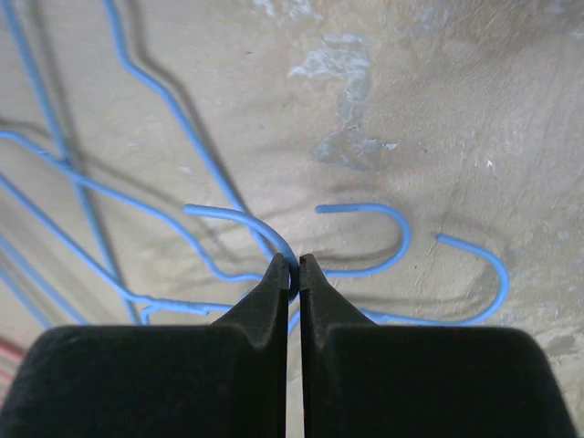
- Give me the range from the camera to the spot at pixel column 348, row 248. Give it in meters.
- It's about 0.190 m away.
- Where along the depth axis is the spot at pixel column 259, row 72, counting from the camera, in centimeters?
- About 15.0 cm.
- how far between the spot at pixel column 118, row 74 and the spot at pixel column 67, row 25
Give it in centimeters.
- Estimated: 2.6 cm.
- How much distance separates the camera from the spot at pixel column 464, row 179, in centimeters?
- I'd estimate 16.2 cm.
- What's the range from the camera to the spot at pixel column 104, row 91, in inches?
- About 6.4 in from the camera.
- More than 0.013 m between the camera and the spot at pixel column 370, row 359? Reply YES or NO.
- YES
